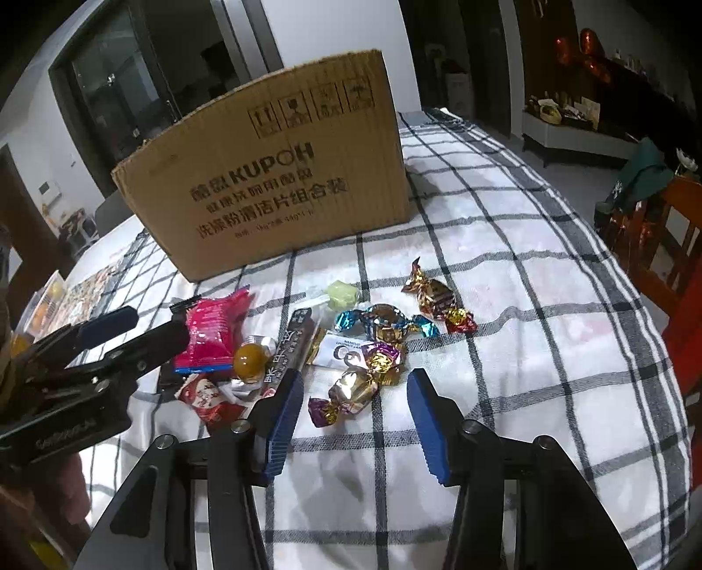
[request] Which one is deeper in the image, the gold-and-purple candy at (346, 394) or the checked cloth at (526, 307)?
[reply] checked cloth
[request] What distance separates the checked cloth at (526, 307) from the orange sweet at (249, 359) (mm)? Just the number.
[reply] 184
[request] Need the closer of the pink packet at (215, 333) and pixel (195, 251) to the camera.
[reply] pink packet at (215, 333)
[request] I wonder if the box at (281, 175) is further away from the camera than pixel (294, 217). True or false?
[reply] False
